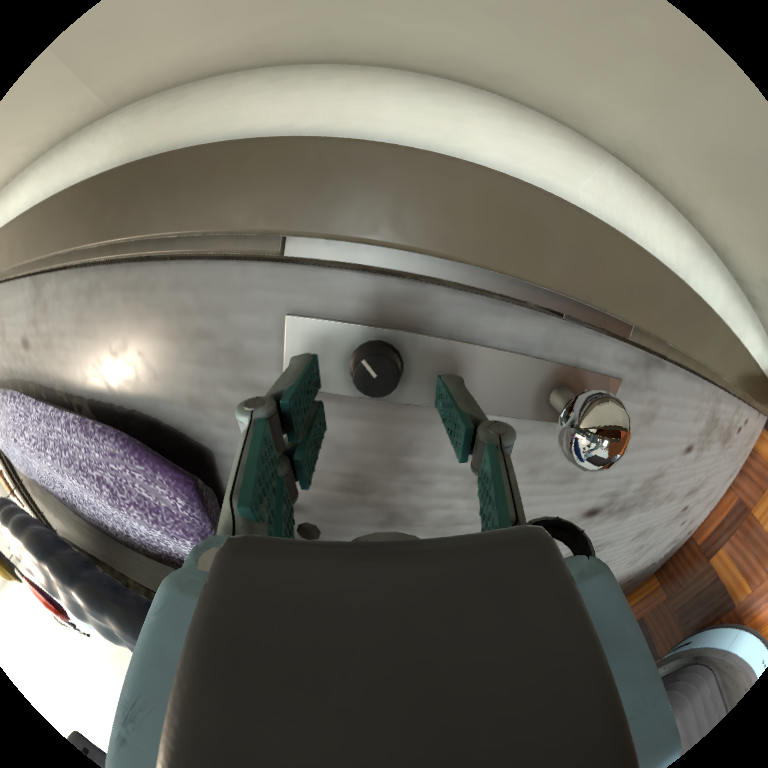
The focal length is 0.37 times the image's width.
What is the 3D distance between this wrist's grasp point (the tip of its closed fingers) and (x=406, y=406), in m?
0.066

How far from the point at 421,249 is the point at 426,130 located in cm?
7.3

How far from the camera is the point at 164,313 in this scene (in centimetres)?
15.9

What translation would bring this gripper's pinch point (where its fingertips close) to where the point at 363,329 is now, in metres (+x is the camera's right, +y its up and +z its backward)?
(-0.010, 0.044, -0.036)

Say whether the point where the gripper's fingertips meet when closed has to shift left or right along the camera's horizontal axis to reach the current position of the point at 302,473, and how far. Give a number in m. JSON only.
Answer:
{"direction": "left", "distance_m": 0.031}

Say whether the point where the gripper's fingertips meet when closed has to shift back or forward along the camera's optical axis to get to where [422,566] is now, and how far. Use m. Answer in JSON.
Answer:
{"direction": "back", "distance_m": 0.114}

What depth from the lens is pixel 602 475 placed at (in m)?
0.243

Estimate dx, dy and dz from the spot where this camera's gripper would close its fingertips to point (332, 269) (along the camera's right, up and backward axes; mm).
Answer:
(-28, 77, -23)

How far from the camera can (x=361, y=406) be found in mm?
195

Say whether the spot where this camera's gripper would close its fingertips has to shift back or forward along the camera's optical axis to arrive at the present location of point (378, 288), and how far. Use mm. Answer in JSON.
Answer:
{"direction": "forward", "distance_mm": 28}

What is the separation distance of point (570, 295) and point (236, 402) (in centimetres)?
23.0

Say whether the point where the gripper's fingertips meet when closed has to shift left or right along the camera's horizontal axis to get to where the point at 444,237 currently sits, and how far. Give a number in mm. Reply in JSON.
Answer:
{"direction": "right", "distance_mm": 31}

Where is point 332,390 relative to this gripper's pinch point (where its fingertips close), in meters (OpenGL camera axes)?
(-0.032, 0.007, -0.053)

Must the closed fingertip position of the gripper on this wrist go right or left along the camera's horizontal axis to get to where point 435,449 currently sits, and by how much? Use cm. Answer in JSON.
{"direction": "right", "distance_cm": 4.1}

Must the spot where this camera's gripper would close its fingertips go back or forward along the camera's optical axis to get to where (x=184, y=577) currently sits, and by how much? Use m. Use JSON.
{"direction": "back", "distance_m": 0.100}

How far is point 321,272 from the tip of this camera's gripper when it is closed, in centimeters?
8.7

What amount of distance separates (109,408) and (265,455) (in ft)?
0.881

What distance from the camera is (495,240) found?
122mm

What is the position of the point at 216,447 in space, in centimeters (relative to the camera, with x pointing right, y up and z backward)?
(-14.1, -5.4, -21.0)

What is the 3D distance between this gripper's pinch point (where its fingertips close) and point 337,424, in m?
0.077
